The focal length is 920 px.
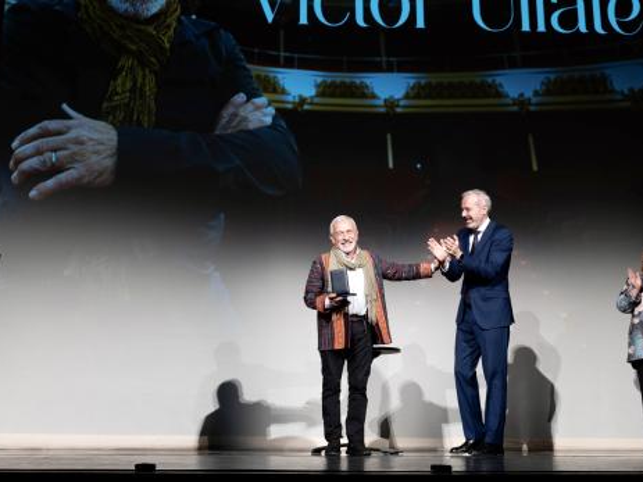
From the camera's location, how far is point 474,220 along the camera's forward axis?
4.92m

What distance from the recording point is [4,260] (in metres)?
5.79

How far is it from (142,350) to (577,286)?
9.32 feet

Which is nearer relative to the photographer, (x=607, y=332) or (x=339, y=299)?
(x=339, y=299)

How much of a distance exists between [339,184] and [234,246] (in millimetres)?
795

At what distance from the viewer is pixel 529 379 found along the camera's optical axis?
599 cm

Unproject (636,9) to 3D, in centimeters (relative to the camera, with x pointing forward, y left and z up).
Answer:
(630, -217, 159)

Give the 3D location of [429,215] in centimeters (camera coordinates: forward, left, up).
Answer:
(602, -71, 16)

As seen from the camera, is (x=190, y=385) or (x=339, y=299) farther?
(x=190, y=385)

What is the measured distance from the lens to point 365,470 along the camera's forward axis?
3.27 meters

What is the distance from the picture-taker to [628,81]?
6.15m

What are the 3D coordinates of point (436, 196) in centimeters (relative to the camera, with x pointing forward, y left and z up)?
(604, -76, 29)

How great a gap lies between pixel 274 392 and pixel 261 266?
2.65ft

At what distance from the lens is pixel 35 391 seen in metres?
5.68

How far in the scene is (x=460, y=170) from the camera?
19.8 ft

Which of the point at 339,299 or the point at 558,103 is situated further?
the point at 558,103

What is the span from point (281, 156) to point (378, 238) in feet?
2.72

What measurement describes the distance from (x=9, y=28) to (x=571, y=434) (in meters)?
4.46

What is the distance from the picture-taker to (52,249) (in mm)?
5838

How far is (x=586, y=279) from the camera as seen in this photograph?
6.06 metres

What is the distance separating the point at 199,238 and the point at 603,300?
267cm
